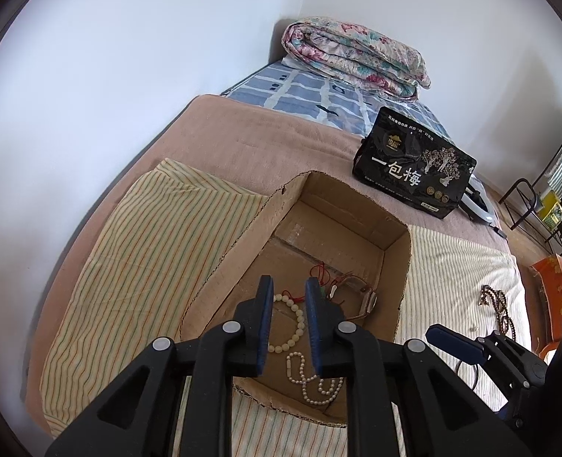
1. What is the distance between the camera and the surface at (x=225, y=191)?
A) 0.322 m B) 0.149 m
A)
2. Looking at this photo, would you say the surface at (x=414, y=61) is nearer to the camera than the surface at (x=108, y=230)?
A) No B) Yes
A)
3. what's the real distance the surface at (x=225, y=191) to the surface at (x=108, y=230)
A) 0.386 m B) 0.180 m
B)
